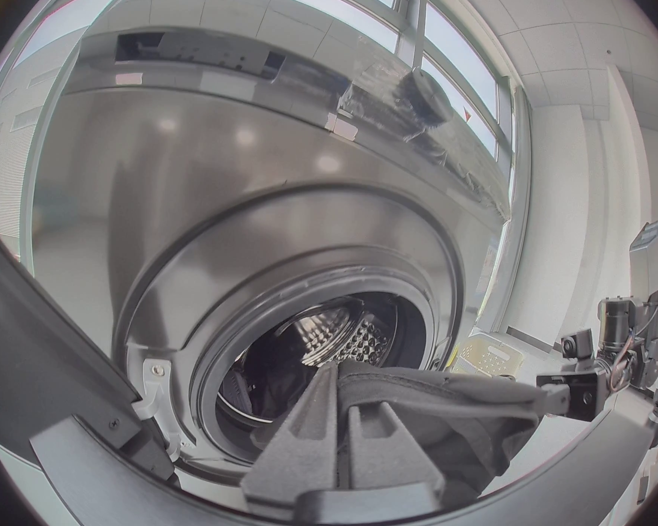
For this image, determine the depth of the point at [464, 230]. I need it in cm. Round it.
approx. 22 centimeters
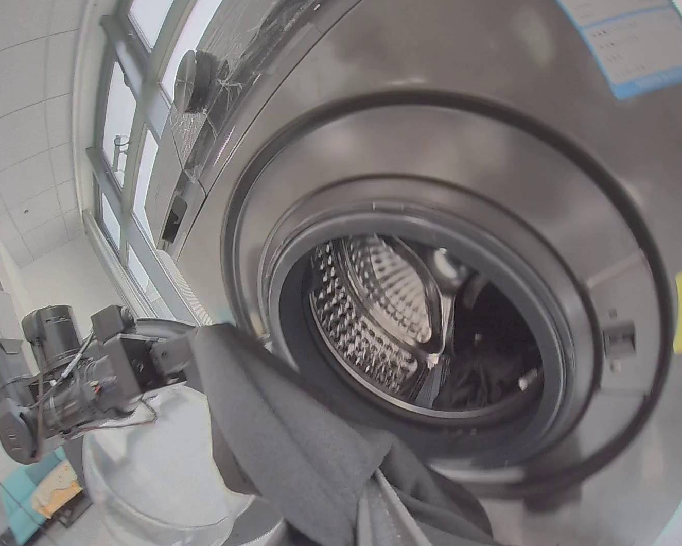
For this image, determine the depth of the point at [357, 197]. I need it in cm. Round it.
approx. 19 centimeters
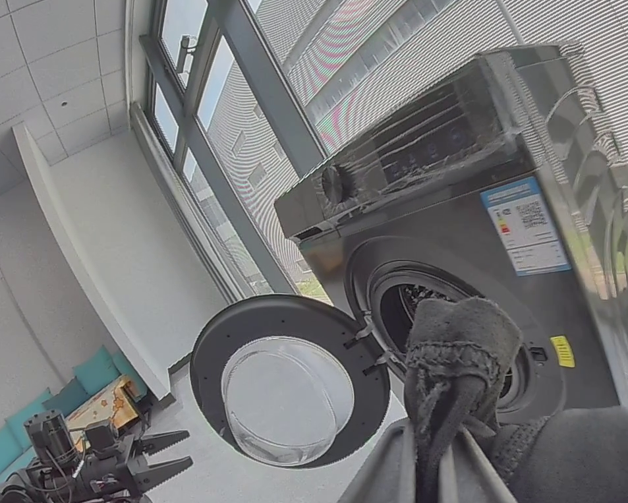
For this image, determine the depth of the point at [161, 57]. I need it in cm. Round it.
approx. 283 centimeters
